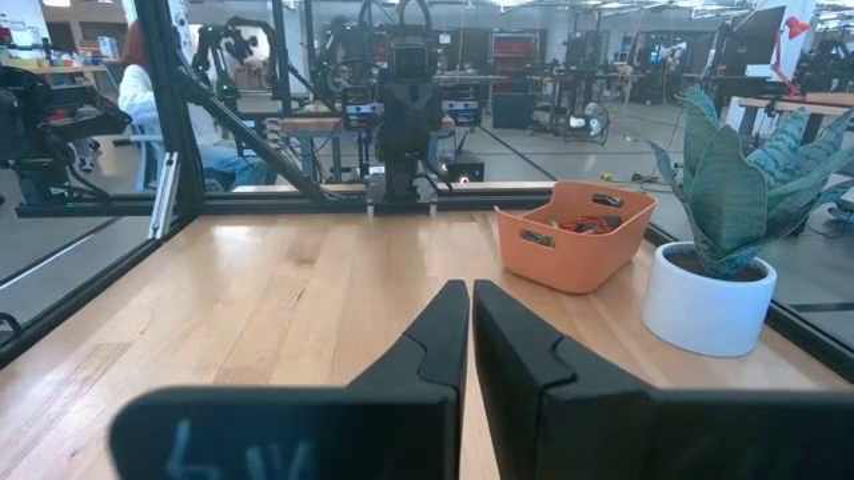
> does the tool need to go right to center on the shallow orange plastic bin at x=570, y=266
Yep.
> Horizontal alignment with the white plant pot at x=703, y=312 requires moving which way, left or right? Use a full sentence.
The white plant pot at x=703, y=312 is positioned to the gripper's right.
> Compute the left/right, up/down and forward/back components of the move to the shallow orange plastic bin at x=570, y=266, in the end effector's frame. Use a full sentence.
Move the gripper 5.8 inches right, 5.5 inches down and 13.2 inches forward.
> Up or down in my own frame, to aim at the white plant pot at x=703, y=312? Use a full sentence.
In the camera picture, the vertical way to aim at the white plant pot at x=703, y=312 is down.
